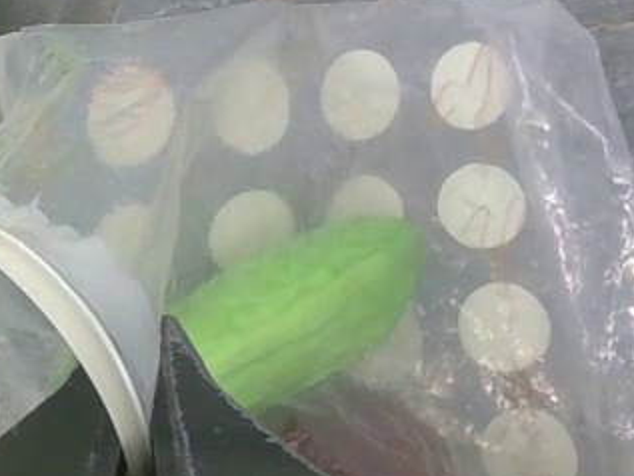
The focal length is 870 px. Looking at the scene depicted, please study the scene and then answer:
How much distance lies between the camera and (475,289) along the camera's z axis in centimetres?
29.4

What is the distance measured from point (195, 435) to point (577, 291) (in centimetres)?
24.0

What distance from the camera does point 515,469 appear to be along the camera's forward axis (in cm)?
28.6

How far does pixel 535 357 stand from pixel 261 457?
0.735 feet

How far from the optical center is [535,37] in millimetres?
342

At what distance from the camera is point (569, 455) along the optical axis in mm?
292

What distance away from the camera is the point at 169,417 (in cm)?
9.6

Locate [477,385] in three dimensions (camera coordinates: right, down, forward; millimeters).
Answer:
(48, 46, 286)

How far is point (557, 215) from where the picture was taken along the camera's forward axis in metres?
0.32

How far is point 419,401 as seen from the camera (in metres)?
0.27

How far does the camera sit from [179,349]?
0.403ft

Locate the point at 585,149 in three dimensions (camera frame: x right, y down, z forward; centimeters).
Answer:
(9.2, -3.1, 32.8)

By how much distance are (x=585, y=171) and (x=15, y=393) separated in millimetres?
211
